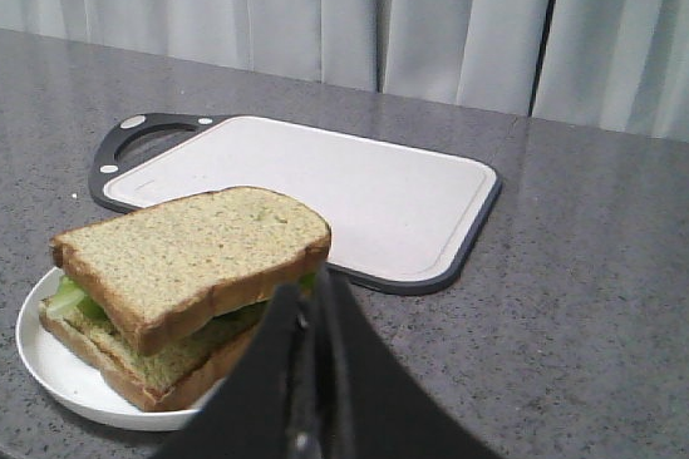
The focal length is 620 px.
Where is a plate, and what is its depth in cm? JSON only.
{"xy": [74, 384], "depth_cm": 33.1}
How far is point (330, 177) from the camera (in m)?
0.567
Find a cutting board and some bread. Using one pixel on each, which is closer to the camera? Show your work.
Cutting board: at (403, 208), depth ≈ 51.3 cm
Bread: at (172, 265), depth ≈ 32.9 cm
Compare the depths: 32.9 < 51.3
Answer: bread
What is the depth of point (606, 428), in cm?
31.7
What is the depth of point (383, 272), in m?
0.426
